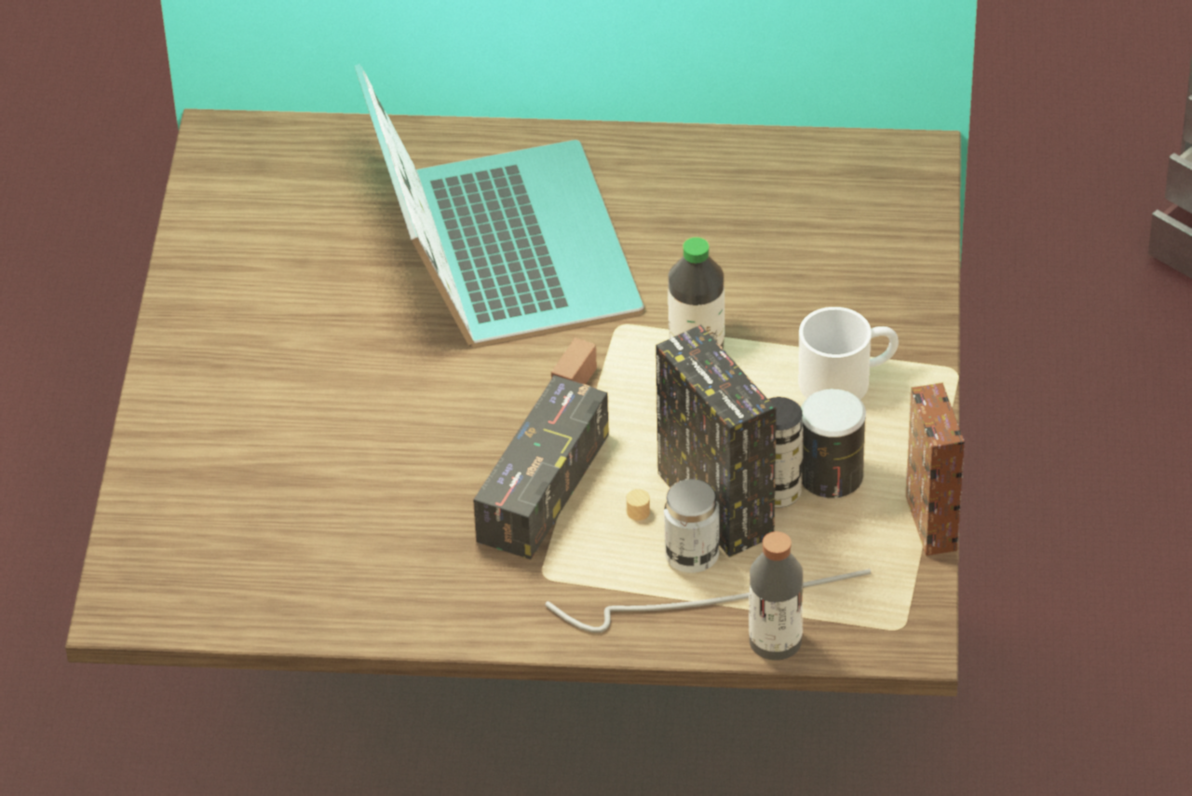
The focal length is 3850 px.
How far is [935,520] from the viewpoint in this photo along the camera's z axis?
4274 mm

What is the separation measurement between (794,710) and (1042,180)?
1.172 metres

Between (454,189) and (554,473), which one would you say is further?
(454,189)

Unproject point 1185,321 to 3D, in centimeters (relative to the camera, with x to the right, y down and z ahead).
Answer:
(90.2, -11.8, 589.1)

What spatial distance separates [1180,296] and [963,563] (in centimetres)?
66.0

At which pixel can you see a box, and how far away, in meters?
(541, 467), 4.326 meters

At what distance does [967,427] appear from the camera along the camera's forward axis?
5.742 meters

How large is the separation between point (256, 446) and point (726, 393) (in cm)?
59.6

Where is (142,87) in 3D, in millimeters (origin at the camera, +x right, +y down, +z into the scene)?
(-746, -511, 6333)

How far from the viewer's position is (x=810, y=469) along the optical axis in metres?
4.353

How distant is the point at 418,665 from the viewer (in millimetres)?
4232

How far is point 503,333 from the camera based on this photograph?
14.977ft

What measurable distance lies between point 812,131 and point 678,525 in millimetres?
767

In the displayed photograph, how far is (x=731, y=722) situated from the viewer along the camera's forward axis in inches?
210.67

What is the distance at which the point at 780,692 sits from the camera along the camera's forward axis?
5388 mm

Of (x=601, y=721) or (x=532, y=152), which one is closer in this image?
(x=532, y=152)

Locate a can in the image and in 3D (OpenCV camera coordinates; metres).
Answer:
(833, 444), at (0.265, 0.052, 4.310)

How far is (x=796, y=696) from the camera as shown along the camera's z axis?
17.656 ft

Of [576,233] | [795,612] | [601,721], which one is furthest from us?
[601,721]
